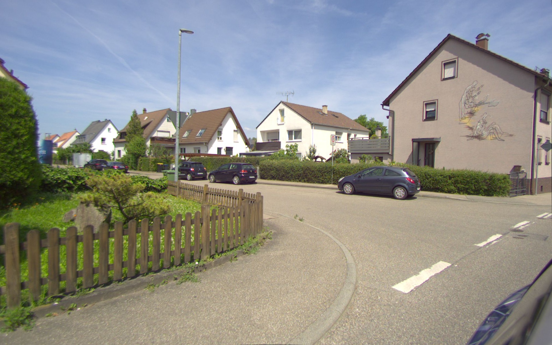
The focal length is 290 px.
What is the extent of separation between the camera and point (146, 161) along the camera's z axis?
35257mm

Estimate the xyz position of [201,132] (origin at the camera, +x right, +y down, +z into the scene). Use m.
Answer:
(-10.88, -5.35, 43.94)

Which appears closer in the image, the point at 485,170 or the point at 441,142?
the point at 485,170

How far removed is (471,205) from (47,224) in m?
13.4

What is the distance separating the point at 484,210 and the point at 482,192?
519 centimetres

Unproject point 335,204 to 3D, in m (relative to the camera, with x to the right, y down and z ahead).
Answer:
(2.39, 1.28, 10.82)

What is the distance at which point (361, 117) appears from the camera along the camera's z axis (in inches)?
2511

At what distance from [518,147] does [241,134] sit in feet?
112

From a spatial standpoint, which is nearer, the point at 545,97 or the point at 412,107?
the point at 545,97

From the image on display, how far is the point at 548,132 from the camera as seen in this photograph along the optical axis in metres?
16.7

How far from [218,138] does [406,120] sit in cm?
2704

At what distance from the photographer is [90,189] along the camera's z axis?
503cm

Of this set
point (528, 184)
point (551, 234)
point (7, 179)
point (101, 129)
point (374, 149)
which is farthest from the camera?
point (101, 129)

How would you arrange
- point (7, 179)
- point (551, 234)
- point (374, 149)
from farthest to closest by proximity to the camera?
point (374, 149) → point (551, 234) → point (7, 179)

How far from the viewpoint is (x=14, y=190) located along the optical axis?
6397 millimetres

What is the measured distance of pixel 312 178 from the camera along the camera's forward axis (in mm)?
19435

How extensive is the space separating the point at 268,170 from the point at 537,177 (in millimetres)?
16073

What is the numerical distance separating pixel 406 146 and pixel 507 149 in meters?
5.99

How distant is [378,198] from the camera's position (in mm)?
12694

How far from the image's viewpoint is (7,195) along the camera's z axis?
20.9 feet

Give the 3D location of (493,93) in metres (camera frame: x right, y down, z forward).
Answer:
(12.93, -4.30, 16.69)

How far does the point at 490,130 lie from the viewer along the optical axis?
55.1ft

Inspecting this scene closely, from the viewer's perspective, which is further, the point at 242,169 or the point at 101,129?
the point at 101,129
